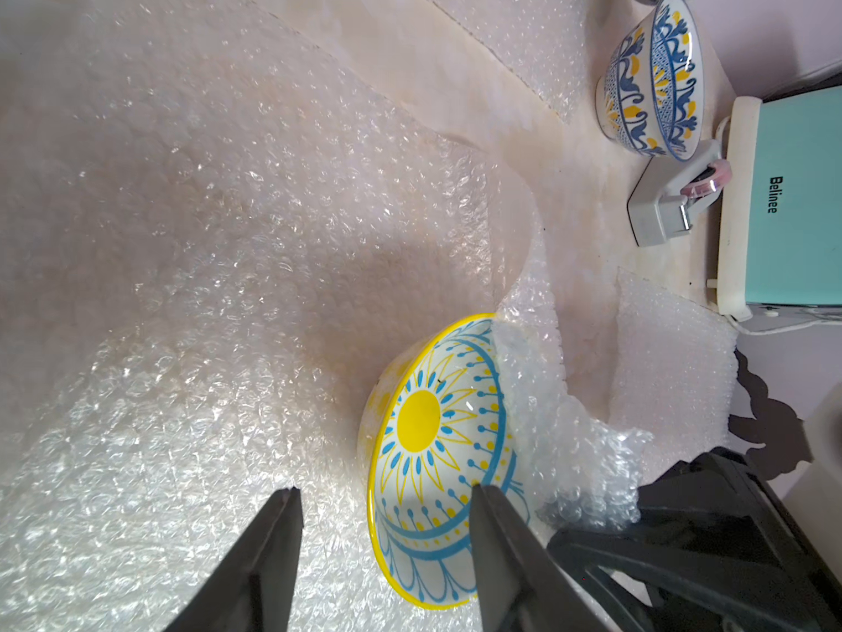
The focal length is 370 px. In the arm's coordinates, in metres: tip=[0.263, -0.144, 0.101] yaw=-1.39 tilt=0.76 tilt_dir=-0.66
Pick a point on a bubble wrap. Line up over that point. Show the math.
Bubble wrap: at (528, 17)
Where the gripper would land: (270, 429)
Error right in the image ≈ 0.182 m
Error up in the image ≈ 0.243 m
Image right, in the arm's axes = (cos(yaw), sin(yaw)) = (cos(-1.39), sin(-1.39)) = (0.180, -0.984)
Image up, in the arm's axes = (-sin(yaw), cos(yaw)) = (0.984, 0.180)
Move = error right × image right + error up × image up = 0.182 × (0.180, -0.984) + 0.243 × (0.984, 0.180) = (0.272, -0.135) m
Target = tip + move = (0.263, -0.144) + (0.272, -0.135) = (0.535, -0.279) m
Distance to move = √(0.272² + (-0.135)²) = 0.304 m
Lined up already (within 0.02 m)? 0.304 ≥ 0.02, so no
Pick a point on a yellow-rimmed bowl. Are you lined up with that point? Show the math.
Yellow-rimmed bowl: at (435, 437)
Where the gripper would land: (270, 429)
Error right in the image ≈ 0.083 m
Error up in the image ≈ -0.014 m
Image right, in the arm's axes = (cos(yaw), sin(yaw)) = (cos(-1.39), sin(-1.39)) = (0.180, -0.984)
Image up, in the arm's axes = (-sin(yaw), cos(yaw)) = (0.984, 0.180)
Move = error right × image right + error up × image up = 0.083 × (0.180, -0.984) + (-0.014) × (0.984, 0.180) = (0.001, -0.084) m
Target = tip + move = (0.263, -0.144) + (0.001, -0.084) = (0.264, -0.228) m
Distance to move = √(0.001² + (-0.084)²) = 0.084 m
Lined up (within 0.02 m)? 0.084 ≥ 0.02, so no
